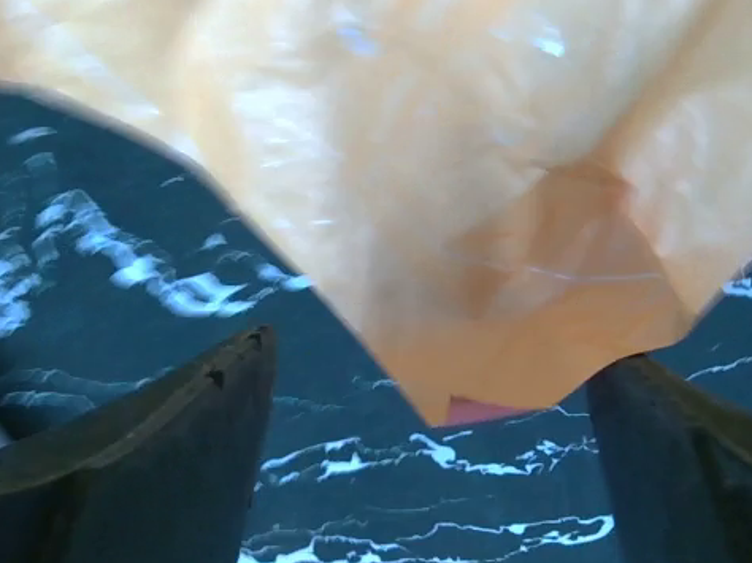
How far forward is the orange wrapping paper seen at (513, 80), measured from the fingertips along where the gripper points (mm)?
56 mm
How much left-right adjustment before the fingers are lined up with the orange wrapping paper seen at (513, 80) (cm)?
2.0 cm right
